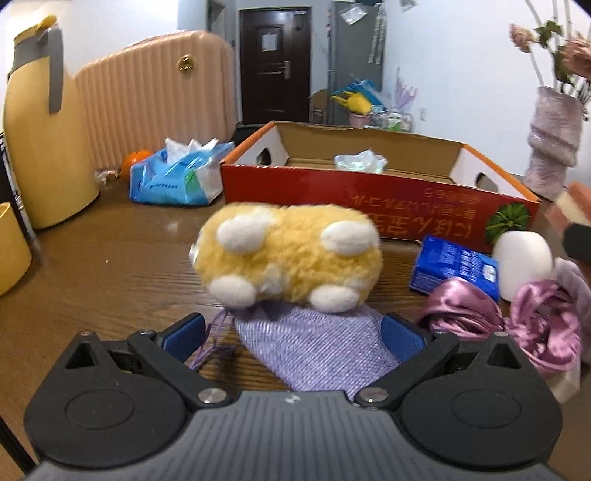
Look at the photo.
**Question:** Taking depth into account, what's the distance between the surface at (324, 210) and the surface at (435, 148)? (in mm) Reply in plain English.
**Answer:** About 361 millimetres apart.

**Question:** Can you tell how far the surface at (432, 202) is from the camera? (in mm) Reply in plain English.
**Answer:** Maybe 219 millimetres.

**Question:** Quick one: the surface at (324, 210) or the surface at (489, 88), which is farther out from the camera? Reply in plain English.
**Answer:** The surface at (489, 88) is further.

